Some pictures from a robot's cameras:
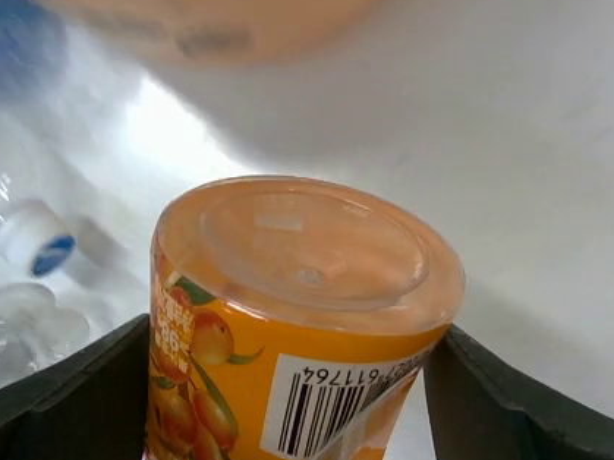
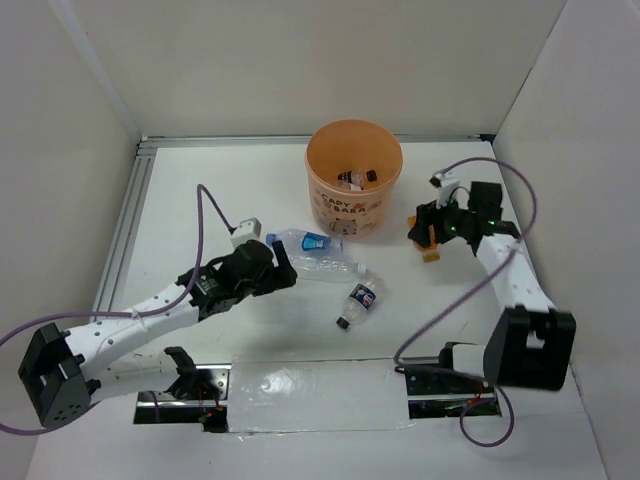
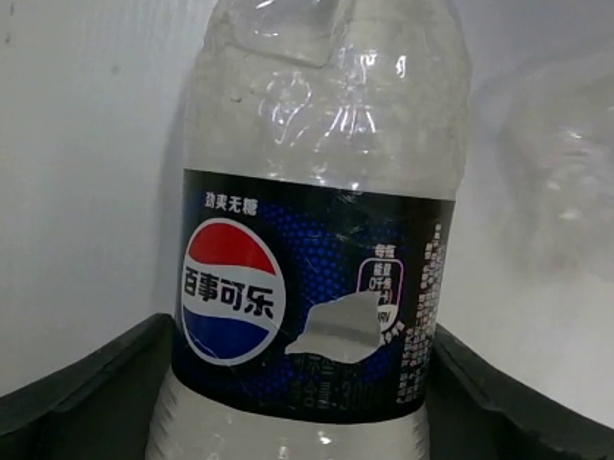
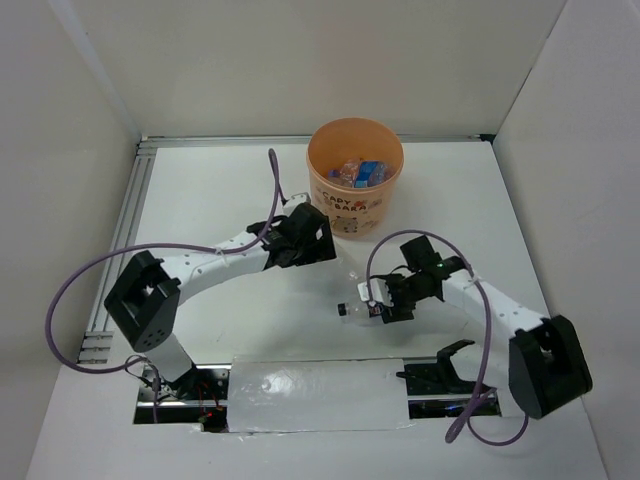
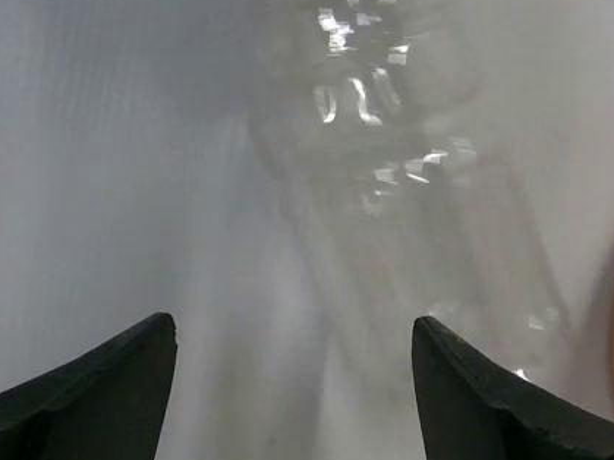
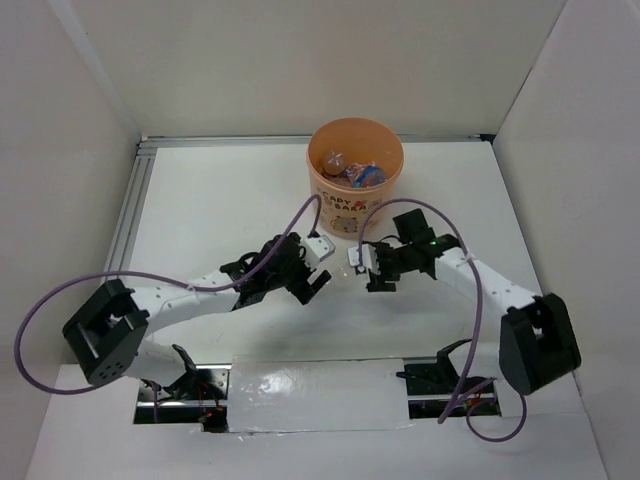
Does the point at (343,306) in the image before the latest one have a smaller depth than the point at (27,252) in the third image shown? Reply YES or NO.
NO
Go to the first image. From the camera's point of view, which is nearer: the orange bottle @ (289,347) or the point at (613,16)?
the orange bottle @ (289,347)
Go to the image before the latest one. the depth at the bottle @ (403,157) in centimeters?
around 21.5 cm
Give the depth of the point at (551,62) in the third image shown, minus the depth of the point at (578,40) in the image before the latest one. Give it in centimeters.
-4.8 cm
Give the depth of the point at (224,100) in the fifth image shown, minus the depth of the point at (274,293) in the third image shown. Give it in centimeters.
9.4 cm
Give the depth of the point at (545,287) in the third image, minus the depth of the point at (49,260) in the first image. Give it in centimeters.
-6.8 cm
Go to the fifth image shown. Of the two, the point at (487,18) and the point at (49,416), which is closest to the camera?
the point at (49,416)
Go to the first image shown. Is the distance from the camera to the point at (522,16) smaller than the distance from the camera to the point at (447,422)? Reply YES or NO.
NO
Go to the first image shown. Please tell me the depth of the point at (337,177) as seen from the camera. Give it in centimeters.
around 27.3 cm
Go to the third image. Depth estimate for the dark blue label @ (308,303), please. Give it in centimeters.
around 10.4 cm
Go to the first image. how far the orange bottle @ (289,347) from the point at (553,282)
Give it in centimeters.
around 19.2 cm
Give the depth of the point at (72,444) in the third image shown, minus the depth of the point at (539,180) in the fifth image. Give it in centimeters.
-14.2 cm
